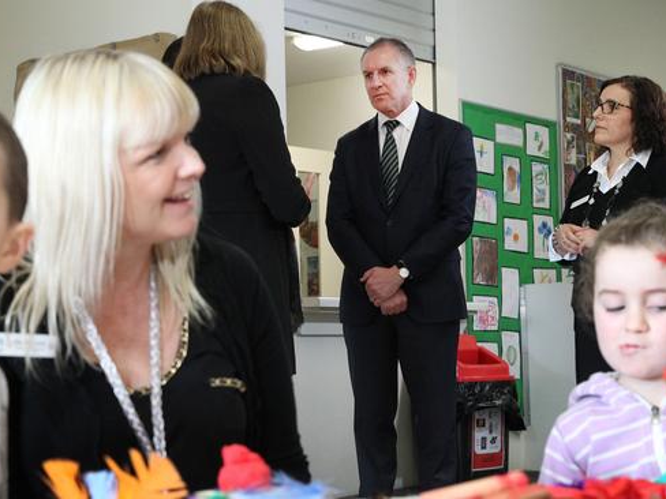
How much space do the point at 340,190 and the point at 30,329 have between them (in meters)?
2.96

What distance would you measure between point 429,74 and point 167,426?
5.06 metres

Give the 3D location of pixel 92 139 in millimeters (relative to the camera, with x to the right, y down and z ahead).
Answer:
(-267, -122, 1316)

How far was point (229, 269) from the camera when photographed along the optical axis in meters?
1.57

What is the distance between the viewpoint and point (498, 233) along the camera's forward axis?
254 inches

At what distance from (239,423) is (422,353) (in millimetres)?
2677

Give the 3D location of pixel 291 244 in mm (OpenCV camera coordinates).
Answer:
(-117, -13, 3355)

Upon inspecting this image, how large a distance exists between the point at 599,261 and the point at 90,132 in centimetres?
72

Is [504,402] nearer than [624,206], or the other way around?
[624,206]

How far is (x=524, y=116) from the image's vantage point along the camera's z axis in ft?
22.0

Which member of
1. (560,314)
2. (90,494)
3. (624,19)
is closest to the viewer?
(90,494)

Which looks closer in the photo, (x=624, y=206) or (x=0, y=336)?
(x=0, y=336)

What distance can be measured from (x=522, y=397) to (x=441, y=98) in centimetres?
165

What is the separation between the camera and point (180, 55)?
129 inches

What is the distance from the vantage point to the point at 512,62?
6626mm

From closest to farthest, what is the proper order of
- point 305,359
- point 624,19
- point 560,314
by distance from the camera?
point 305,359 → point 560,314 → point 624,19

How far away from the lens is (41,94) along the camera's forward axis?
1.35 m

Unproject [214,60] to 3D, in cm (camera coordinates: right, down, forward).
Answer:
(-32, -51, 319)

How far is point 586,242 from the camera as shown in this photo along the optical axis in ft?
12.6

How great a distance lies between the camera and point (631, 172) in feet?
12.9

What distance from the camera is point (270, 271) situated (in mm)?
3244

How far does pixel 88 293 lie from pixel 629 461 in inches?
27.6

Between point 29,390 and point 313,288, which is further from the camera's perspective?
point 313,288
